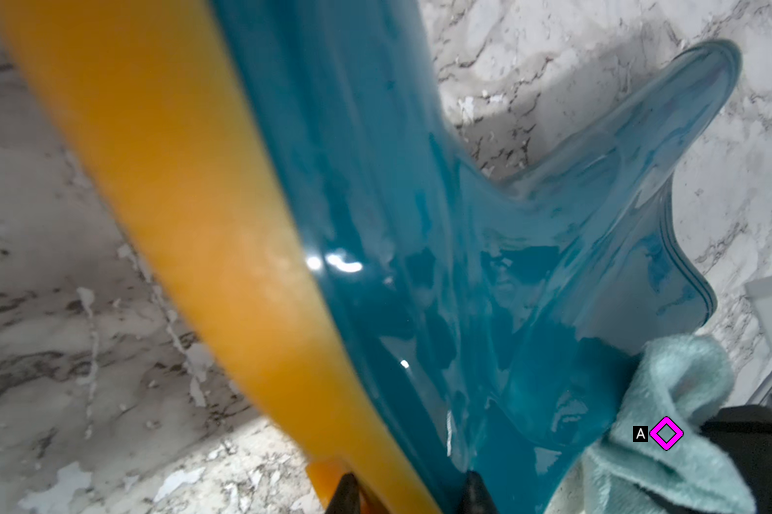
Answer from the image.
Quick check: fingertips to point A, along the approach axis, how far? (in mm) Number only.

44

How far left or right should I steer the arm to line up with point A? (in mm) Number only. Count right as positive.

119

